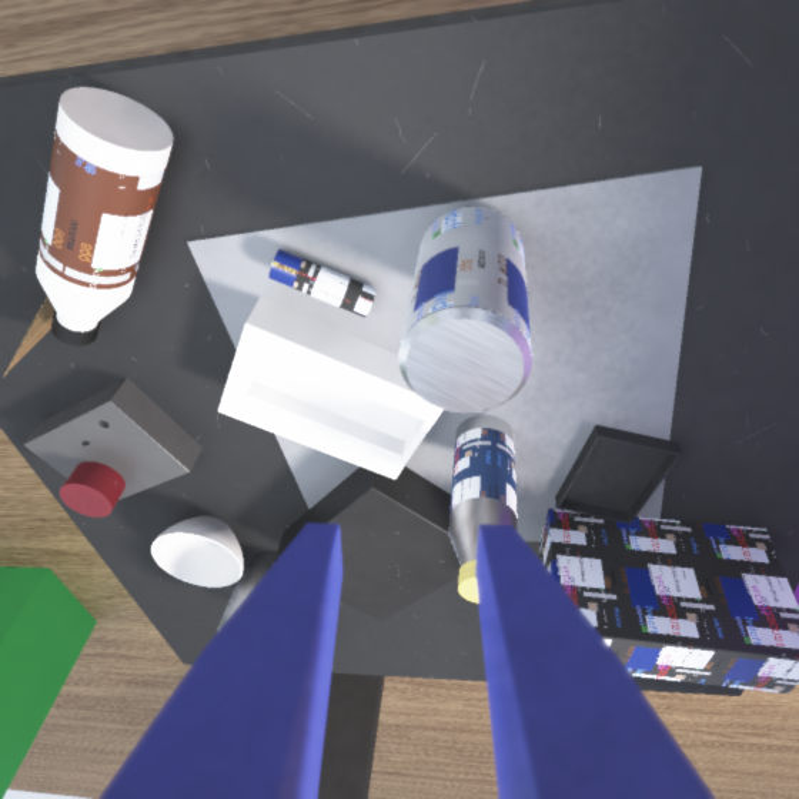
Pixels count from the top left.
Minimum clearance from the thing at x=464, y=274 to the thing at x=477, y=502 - 0.11m
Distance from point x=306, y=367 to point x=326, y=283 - 0.06m
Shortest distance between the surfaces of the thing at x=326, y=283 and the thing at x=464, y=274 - 0.03m
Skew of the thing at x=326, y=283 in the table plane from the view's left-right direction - 22°
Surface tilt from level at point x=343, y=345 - 90°
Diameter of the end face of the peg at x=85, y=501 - 0.05m
